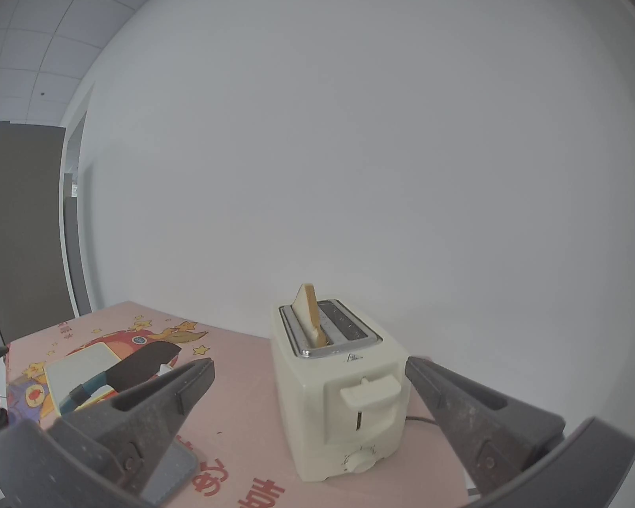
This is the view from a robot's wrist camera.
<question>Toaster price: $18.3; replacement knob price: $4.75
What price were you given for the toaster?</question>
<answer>The toaster's price is $18.3.</answer>
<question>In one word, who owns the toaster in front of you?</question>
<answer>Unknown</answer>
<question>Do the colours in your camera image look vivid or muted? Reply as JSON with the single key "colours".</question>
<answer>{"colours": "muted"}</answer>
<question>What is the true 3D distance from the cream toaster seen at (335, 388) to the spot at (399, 112)?</question>
<answer>46.2 cm</answer>
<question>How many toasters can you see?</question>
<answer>Just one toaster</answer>
<question>So how far is the spot at (303, 276) from the spot at (466, 103)?</question>
<answer>50.2 cm</answer>
